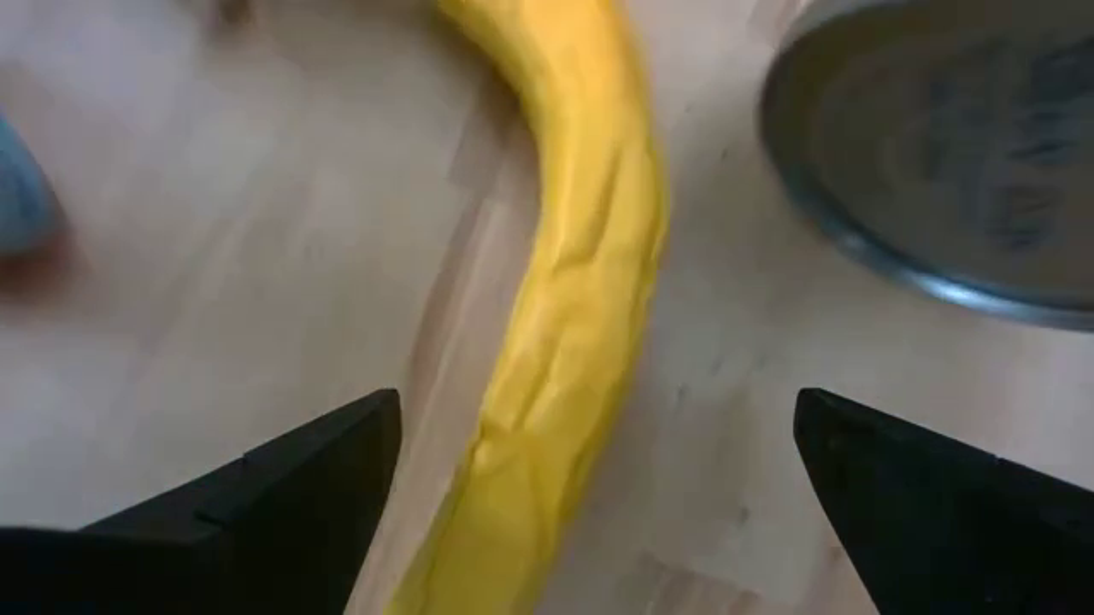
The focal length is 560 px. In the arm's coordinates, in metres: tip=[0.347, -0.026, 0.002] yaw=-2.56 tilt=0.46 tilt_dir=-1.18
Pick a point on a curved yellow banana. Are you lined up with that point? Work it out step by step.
Curved yellow banana: pixel (573, 292)
Where the gripper would land: (603, 409)
Offset right in the image ≈ -0.008 m
Offset up in the image ≈ 0.021 m
Image right, in the arm's axes = (cos(yaw), sin(yaw)) = (cos(-2.56), sin(-2.56)) = (-0.836, -0.549)
Image up, in the arm's axes = (-sin(yaw), cos(yaw)) = (0.549, -0.836)
Move = offset right × image right + offset up × image up = -0.008 × (-0.836, -0.549) + 0.021 × (0.549, -0.836) = (0.018, -0.013) m
New position = tip + move = (0.347, -0.026) + (0.018, -0.013) = (0.365, -0.039) m
Distance to move = √(0.018² + (-0.013)²) = 0.022 m
Lined up (within 0.02 m)? 0.022 ≥ 0.02, so no
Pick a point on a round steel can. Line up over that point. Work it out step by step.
Round steel can: pixel (949, 146)
Where the gripper would land: (603, 409)
Offset right in the image ≈ 0.055 m
Offset up in the image ≈ 0.045 m
Image right, in the arm's axes = (cos(yaw), sin(yaw)) = (cos(-2.56), sin(-2.56)) = (-0.836, -0.549)
Image up, in the arm's axes = (-sin(yaw), cos(yaw)) = (0.549, -0.836)
Move = offset right × image right + offset up × image up = 0.055 × (-0.836, -0.549) + 0.045 × (0.549, -0.836) = (-0.021, -0.068) m
New position = tip + move = (0.347, -0.026) + (-0.021, -0.068) = (0.326, -0.094) m
Distance to move = √((-0.021)² + (-0.068)²) = 0.071 m
Lined up already (within 0.02 m)? 0.071 ≥ 0.02, so no
